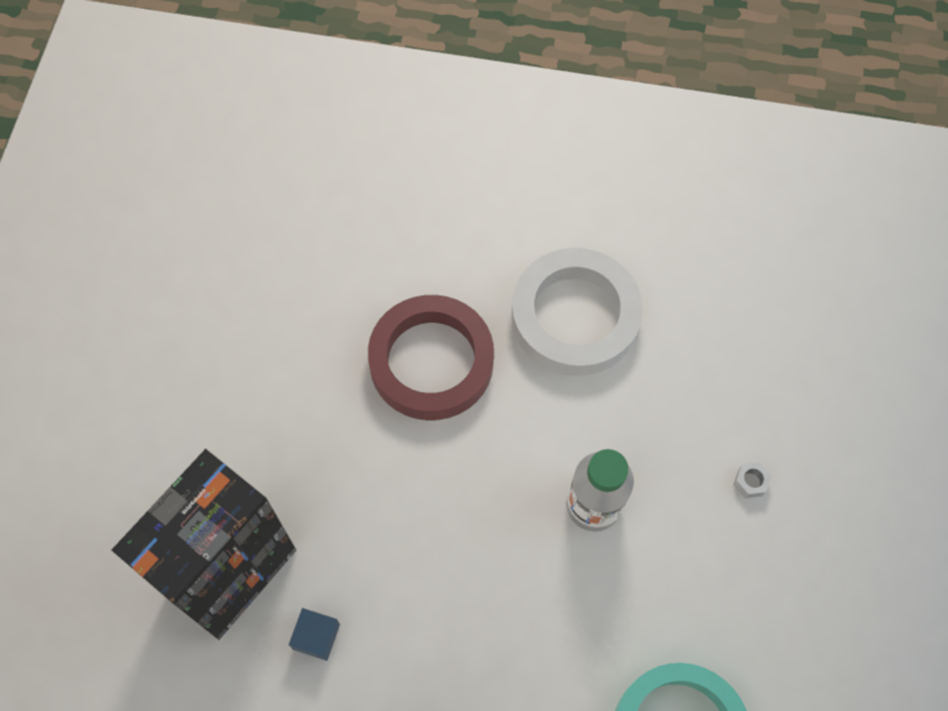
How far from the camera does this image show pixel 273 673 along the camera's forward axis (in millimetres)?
876

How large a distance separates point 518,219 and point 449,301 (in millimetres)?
118

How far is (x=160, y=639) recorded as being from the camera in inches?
34.86

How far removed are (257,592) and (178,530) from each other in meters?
0.15

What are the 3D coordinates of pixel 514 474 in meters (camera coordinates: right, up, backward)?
(0.035, -0.100, -0.942)

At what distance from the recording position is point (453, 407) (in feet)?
3.09

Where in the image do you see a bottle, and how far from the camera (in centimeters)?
[599,490], 84.6 centimeters

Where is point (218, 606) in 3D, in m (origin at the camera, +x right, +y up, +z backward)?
(-0.189, -0.186, -0.830)

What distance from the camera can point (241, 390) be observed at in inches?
38.14

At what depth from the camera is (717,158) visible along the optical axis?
1.07 meters

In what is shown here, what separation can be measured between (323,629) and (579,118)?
1.769 feet

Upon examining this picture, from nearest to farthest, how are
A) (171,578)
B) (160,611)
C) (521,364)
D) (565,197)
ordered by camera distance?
(171,578) → (160,611) → (521,364) → (565,197)

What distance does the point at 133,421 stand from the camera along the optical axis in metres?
0.96

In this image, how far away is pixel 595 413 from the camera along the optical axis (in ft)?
3.16

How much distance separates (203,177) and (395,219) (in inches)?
7.35

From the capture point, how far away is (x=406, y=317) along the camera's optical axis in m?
0.97

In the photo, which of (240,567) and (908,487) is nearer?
(240,567)

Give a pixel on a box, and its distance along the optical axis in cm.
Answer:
(208,544), 75.6 cm

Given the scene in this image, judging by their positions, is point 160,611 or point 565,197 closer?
point 160,611
